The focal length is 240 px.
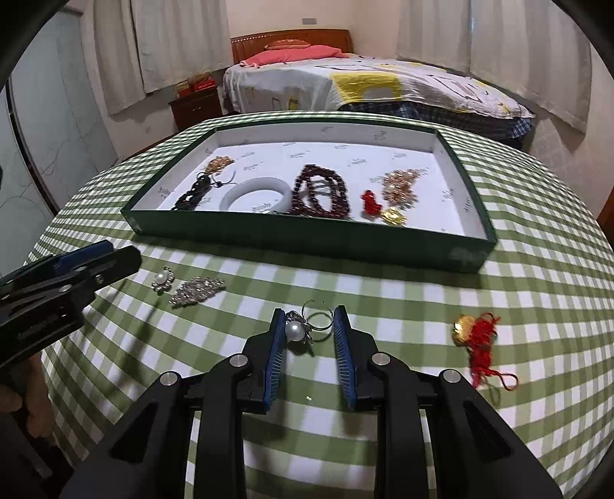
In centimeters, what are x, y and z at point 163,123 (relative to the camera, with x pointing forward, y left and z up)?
(179.4, 152.0, 139.1)

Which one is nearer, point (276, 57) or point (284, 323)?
point (284, 323)

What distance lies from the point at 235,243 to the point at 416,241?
0.432 feet

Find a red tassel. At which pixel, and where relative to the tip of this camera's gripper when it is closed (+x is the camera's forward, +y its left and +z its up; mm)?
(478, 338), offset (-22, -98, -11)

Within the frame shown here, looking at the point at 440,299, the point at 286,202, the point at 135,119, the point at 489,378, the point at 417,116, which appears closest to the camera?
the point at 489,378

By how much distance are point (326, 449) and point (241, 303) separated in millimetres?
103

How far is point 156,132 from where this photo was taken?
5.967ft

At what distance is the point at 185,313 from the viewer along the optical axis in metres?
0.14

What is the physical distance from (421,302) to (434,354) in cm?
3.6

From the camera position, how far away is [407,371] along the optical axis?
0.07m

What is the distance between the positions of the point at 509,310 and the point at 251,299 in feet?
0.60

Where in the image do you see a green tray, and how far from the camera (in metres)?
(307, 236), 0.153 metres

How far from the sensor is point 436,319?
12.7 cm

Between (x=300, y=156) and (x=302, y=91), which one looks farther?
(x=302, y=91)

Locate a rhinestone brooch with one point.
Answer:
[198, 291]

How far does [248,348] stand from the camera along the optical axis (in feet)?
0.28

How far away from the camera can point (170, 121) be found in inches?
71.71

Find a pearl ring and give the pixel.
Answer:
(303, 328)

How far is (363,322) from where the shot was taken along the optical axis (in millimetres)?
132

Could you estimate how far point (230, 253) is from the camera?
6.97 inches

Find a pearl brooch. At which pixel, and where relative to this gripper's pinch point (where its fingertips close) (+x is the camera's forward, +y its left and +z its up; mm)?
(163, 278), offset (30, 117, 19)

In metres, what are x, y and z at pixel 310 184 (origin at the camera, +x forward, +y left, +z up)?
(0.200, 0.000, 0.063)

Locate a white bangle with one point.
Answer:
(256, 194)
